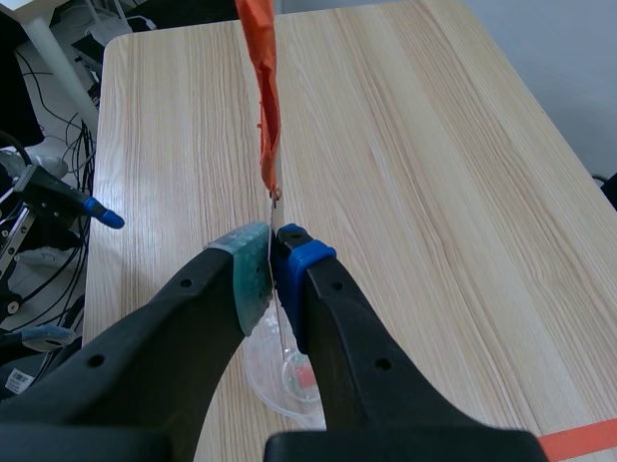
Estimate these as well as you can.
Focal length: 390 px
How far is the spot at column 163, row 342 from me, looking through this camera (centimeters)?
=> The camera is 7.2 centimeters from the spot at column 163, row 342.
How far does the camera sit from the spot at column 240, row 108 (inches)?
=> That's 21.6 inches.
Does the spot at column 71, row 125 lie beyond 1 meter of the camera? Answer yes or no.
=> yes
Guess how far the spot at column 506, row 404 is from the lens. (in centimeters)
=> That's 35.4 centimeters.
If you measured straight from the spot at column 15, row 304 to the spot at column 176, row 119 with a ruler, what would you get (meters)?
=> 0.306 meters or so.
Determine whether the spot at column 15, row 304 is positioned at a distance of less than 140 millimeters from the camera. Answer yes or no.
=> no
